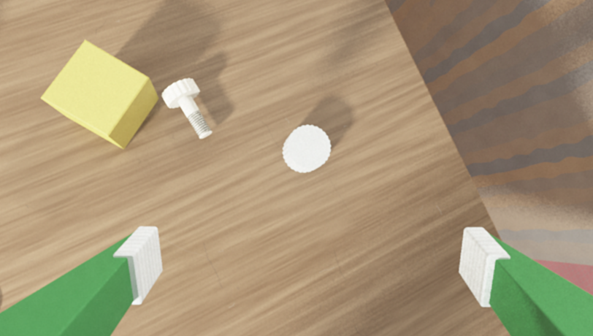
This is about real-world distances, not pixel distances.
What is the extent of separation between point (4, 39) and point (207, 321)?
187 mm

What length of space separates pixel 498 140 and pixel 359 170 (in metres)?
0.543

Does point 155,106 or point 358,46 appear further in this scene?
point 358,46

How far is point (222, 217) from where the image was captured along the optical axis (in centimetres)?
22.8

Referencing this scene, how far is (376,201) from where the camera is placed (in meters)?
0.246

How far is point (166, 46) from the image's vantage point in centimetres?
23.5

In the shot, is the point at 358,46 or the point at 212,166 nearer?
the point at 212,166

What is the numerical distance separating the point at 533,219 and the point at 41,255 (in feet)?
2.382

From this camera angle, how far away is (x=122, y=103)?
193 mm

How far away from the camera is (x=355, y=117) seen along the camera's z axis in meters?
0.251

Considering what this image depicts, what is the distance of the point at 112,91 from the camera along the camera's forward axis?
0.193m

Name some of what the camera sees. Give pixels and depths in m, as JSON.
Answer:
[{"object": "bolt", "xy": [184, 98], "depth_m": 0.220}, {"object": "block", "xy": [102, 94], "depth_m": 0.192}, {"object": "cap", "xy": [306, 148], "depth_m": 0.225}]

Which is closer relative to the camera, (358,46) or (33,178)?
(33,178)

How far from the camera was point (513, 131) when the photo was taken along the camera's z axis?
650 millimetres

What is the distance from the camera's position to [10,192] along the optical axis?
21.0cm

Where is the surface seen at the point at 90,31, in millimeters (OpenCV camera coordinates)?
(-116, -77, 228)

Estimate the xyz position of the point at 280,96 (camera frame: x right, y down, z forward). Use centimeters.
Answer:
(-1.0, -4.4, 24.4)

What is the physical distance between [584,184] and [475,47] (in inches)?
10.30
